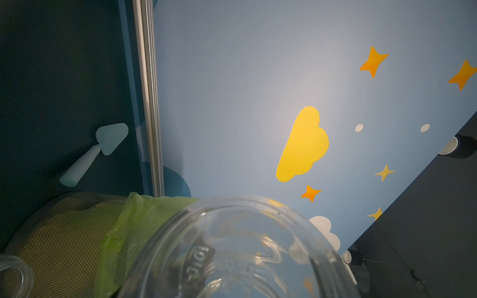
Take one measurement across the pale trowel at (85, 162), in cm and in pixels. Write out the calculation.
Actual size ≈ 18.6 cm
Endpoints: (65, 185), (120, 123)
Size in pixels = √((120 − 65)² + (185 − 123)²) = 83 px
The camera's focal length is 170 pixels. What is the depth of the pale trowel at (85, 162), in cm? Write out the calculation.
Distance from the camera = focal length × actual size ÷ size in pixels = 170 × 18.6 ÷ 83 = 38.1 cm
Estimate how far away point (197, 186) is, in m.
0.638
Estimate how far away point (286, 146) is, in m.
0.524
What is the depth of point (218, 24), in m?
0.377
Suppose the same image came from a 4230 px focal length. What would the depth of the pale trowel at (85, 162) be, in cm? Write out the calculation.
Distance from the camera = focal length × actual size ÷ size in pixels = 4230 × 18.6 ÷ 83 = 947.9 cm
